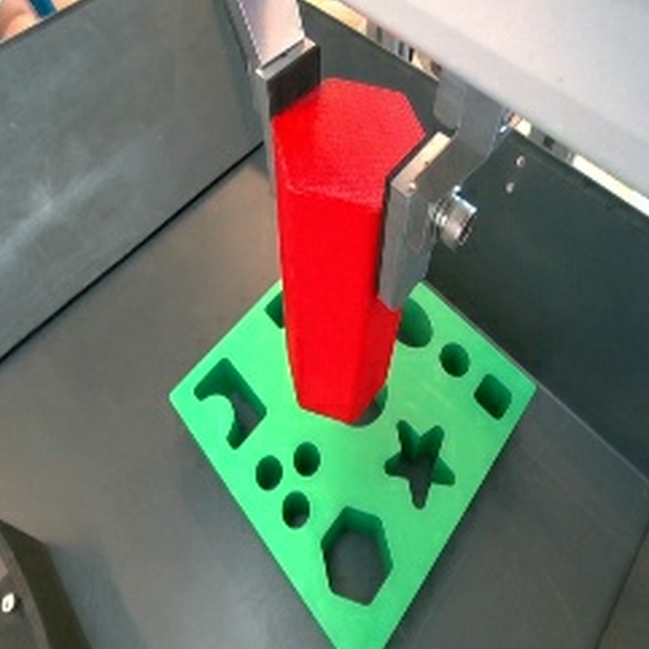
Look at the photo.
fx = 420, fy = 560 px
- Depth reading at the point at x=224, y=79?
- 53.3 cm.
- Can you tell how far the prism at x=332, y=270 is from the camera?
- 13.4 cm.
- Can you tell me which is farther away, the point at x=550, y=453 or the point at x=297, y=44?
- The point at x=550, y=453.
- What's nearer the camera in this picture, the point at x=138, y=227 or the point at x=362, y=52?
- The point at x=362, y=52.
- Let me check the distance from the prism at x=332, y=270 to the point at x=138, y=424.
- 33.8 cm.
